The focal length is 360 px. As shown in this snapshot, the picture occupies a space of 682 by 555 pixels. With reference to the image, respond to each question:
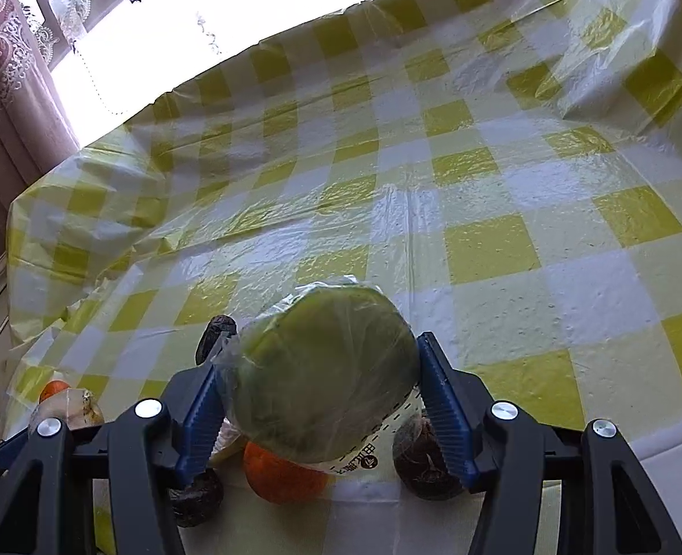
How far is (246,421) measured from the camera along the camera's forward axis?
97 mm

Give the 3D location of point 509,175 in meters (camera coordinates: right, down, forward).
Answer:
(0.137, -0.080, 0.257)

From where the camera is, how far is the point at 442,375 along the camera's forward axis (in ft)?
0.314

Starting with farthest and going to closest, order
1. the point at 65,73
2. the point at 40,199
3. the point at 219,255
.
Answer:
1. the point at 65,73
2. the point at 40,199
3. the point at 219,255

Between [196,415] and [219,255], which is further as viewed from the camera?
[219,255]

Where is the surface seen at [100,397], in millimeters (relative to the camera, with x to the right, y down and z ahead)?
(-208, 110, 248)

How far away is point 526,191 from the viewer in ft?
0.774

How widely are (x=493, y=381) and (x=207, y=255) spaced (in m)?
0.298

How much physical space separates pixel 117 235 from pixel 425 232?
1.507 feet

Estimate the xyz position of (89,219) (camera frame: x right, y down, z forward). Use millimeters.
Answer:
(-388, -83, 445)

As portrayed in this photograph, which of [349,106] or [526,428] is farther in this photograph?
[349,106]

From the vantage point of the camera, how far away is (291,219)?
0.335 meters

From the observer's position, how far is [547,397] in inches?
5.32

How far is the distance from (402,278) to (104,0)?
0.807 meters

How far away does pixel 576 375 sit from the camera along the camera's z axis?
135mm

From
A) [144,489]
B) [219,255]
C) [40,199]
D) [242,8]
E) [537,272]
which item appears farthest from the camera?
[242,8]

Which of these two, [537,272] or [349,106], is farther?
[349,106]

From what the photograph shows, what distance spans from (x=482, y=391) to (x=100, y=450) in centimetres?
9.6

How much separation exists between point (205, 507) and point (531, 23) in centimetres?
56.3

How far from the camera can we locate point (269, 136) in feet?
1.604

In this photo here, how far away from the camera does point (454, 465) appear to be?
2.91 inches

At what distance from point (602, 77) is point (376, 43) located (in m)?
0.336

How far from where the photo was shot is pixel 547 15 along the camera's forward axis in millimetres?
306
